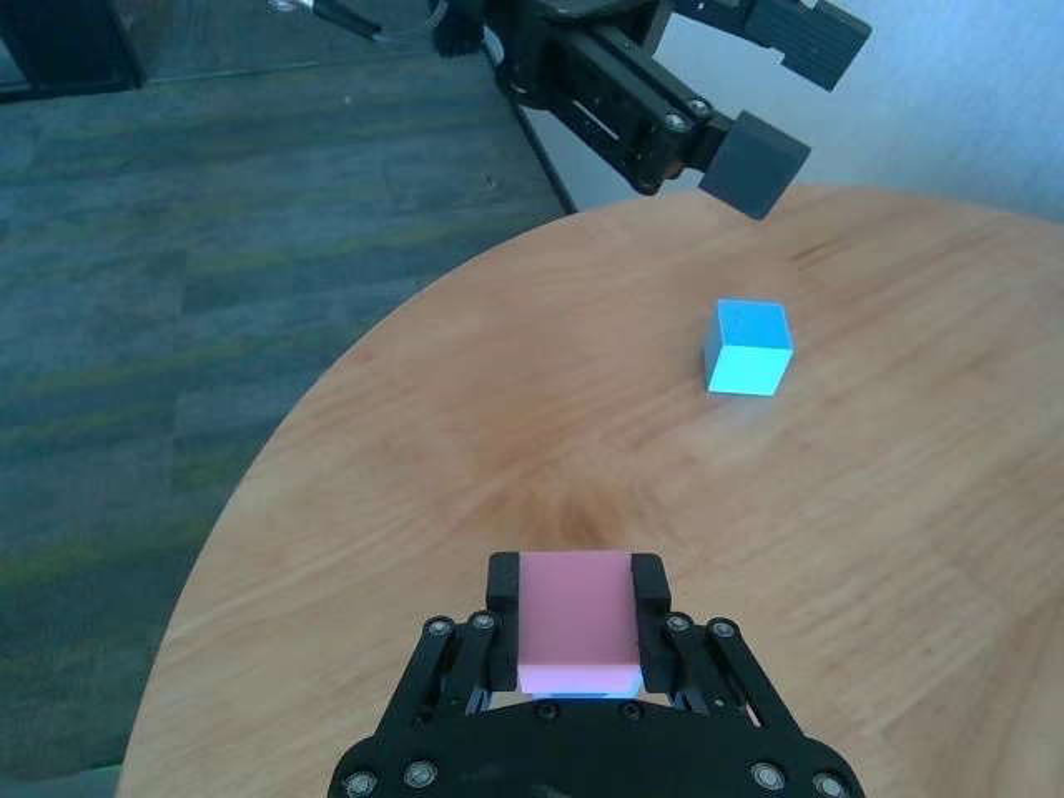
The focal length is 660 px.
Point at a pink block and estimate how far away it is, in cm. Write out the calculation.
Pixel: (577, 639)
Edge pixels: (519, 623), (634, 623)
Size in the image = 634 - 519 = 115 px
True size ≈ 2.8 cm
Depth = focal length · true size / size in the image = 660 · 2.8 / 115 = 16.1 cm
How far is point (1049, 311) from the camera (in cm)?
34.1
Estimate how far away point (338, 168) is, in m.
1.792
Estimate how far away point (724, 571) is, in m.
0.249
